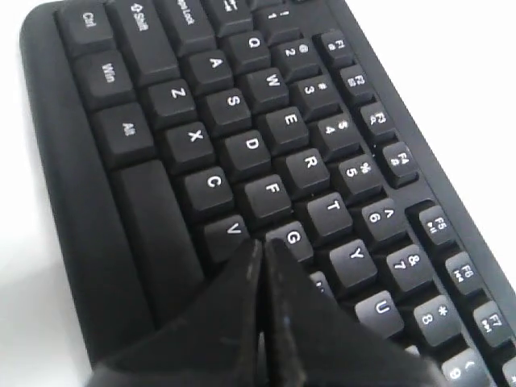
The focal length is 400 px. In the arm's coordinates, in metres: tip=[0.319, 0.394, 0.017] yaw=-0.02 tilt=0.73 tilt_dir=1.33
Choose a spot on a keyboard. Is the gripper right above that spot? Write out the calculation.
Keyboard: at (203, 125)
Where the gripper would land: (254, 291)
Offset right in the image ≈ -0.020 m
Offset up in the image ≈ 0.061 m
Image right, in the arm's axes = (cos(yaw), sin(yaw)) = (cos(-0.02), sin(-0.02)) = (1.000, -0.020)
Image up, in the arm's axes = (-sin(yaw), cos(yaw)) = (0.020, 1.000)
Move = offset right × image right + offset up × image up = -0.020 × (1.000, -0.020) + 0.061 × (0.020, 1.000) = (-0.019, 0.061) m
New position = tip + move = (0.319, 0.394) + (-0.019, 0.061) = (0.300, 0.455) m
Length of the move = √((-0.019)² + 0.061²) = 0.064 m
Lined up (within 0.02 m)? 0.064 ≥ 0.02, so no
